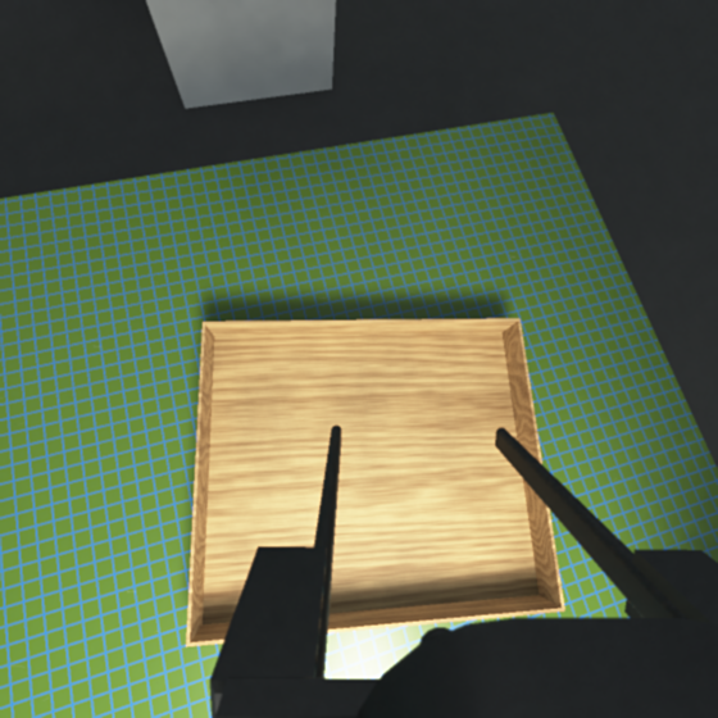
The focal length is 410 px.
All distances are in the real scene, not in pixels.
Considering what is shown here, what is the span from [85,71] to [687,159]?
2317mm

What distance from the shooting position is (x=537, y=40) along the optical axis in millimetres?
1733

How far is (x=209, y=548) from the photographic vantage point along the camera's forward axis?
328 mm

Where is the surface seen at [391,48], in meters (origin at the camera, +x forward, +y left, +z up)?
(1.640, -0.131, 1.241)

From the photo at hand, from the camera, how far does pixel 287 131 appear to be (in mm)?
1489

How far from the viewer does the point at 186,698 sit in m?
0.304

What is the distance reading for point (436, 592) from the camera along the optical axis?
33.7 centimetres

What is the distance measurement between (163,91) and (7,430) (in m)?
1.585

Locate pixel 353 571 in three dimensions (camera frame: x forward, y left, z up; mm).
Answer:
(334, 5, -173)

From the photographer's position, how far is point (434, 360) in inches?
15.26

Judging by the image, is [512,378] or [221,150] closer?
[512,378]

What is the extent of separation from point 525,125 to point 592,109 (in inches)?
62.72

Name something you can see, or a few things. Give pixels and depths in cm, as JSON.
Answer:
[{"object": "tray", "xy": [399, 469], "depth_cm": 35.9}]

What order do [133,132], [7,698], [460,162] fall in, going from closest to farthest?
[7,698]
[460,162]
[133,132]

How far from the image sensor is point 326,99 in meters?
1.543

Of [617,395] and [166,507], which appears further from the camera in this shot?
[617,395]

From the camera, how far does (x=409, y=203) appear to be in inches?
17.03

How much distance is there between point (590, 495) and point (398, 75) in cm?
174.8
